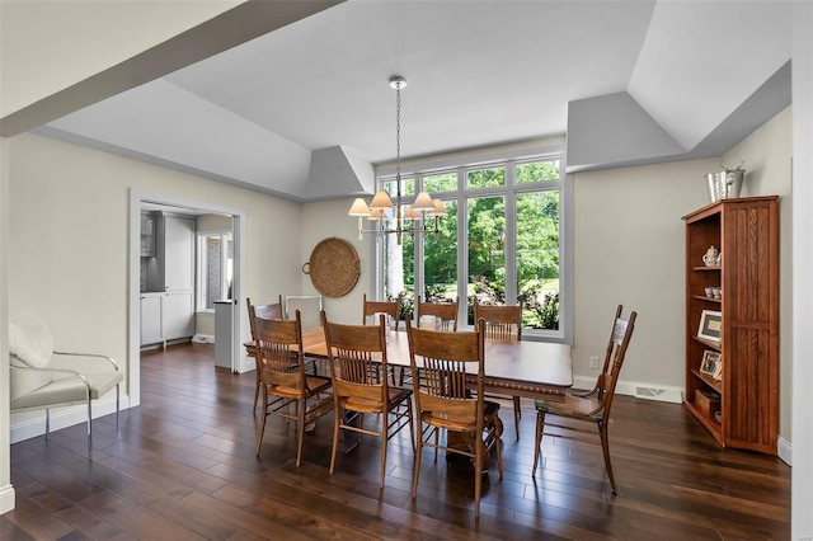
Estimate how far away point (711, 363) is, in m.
3.34
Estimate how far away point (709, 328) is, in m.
3.33
